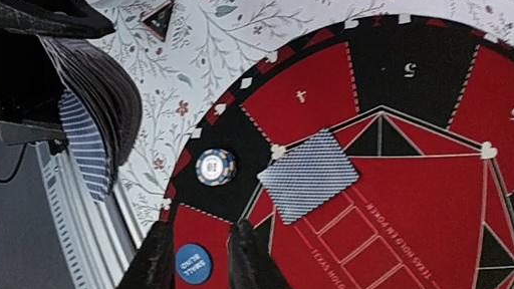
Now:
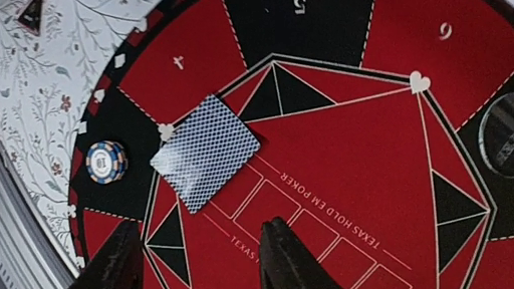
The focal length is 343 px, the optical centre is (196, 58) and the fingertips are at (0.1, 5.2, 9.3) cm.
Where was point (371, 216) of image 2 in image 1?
[430, 251]
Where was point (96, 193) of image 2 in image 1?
[198, 192]
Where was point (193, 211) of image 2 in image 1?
[287, 222]
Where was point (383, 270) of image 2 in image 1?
out of view
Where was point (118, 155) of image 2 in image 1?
[230, 163]
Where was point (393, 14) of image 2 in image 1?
[479, 92]
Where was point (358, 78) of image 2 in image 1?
[444, 139]
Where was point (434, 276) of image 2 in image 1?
out of view
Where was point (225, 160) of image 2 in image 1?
[325, 185]
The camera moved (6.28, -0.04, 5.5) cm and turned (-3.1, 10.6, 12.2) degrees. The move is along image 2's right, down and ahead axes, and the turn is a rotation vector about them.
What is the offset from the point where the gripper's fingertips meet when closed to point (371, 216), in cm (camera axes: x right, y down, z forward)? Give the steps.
Same point in image 1: (430, 251)
Lens distortion: too large to triangulate
Depth by eye ≈ 20.4 cm
Right of the camera ≈ 12.5 cm
Down from the camera ≈ 11.2 cm
Offset = (right, down, depth) - fingertips = (12.5, 11.2, 20.4) - (0.1, 5.2, 9.3) = (12.4, 6.0, 11.1) cm
Would the fingertips close on that exact spot? no
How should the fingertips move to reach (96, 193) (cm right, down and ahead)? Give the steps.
Same point in image 1: (198, 192)
Lens distortion: too large to triangulate
Depth by eye ≈ 31.8 cm
Right of the camera ≈ -10.0 cm
Down from the camera ≈ 13.6 cm
Offset = (right, down, depth) - fingertips = (-10.0, 13.6, 31.8) - (0.1, 5.2, 9.3) = (-10.1, 8.4, 22.5) cm
Would the fingertips close on that exact spot? no
